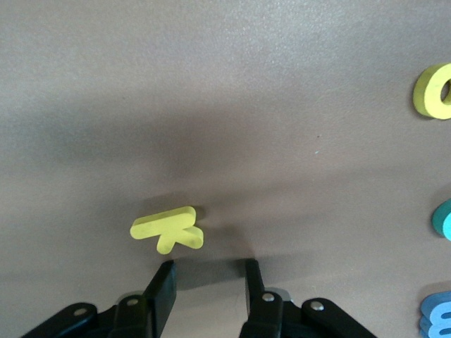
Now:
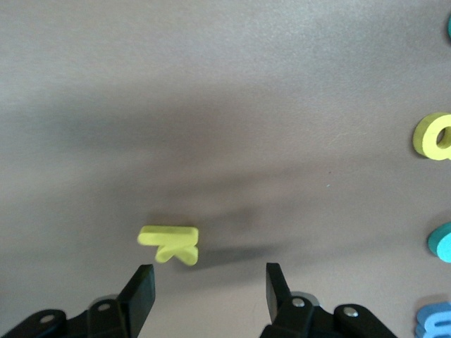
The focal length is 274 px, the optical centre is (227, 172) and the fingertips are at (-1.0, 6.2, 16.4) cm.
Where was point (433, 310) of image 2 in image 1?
[440, 300]
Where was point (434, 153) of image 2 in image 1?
[438, 111]
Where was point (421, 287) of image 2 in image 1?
[426, 274]
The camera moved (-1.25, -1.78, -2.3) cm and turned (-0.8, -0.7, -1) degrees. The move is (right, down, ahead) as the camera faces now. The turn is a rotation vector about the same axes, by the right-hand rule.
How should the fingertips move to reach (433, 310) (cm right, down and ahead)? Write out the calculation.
Match in image 1: (440, 300)
Lens distortion: small
Without the rotation = (440, 300) rotated by (0.8, 0.7, 1) degrees = (442, 300)
Shift in y = 300 − 310 = -10 px
Pixels from centre = 300 − 172 = 128 px
Depth = (focal length × move down − pixels from centre × move ahead) ÷ shift = (274 × (-1.78) − 128 × (-2.3)) ÷ (-10) = (-487.72 − (-294.4)) ÷ (-10) = -193.32 ÷ (-10) = 19.3 cm
Right of the camera ≈ 14.6 cm
Down from the camera ≈ 9.8 cm
From the fingertips = (right, down, depth) − fingertips = (14.6, 9.8, 19.3) − (-1.0, 6.2, 16.4) = (15.6, 3.6, 2.9) cm
Would the fingertips close on that exact spot? no
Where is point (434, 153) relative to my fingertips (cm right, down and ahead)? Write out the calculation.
Match in image 1: (438, 111)
Lens distortion: small
Without the rotation = (438, 111) rotated by (0.8, 0.7, 1) degrees = (445, 110)
Shift in y = 110 − 153 = -43 px
Pixels from centre = 110 − 172 = -62 px
Depth = (focal length × move down − pixels from centre × move ahead) ÷ shift = (274 × (-1.78) − (-62) × (-2.3)) ÷ (-43) = (-487.72 − 142.6) ÷ (-43) = -630.32 ÷ (-43) = 14.7 cm
Right of the camera = (x − centre x) × depth ÷ focal length = (434 − 227) × 14.7 ÷ 274 = 11.1 cm
Down from the camera = (y − centre y) × depth ÷ focal length = (153 − 172) × 14.7 ÷ 274 = -1.0 cm
From the fingertips = (right, down, depth) − fingertips = (11.1, -1.0, 14.7) − (-1.0, 6.2, 16.4) = (12.1, -7.2, -1.7) cm
Would the fingertips close on that exact spot? no
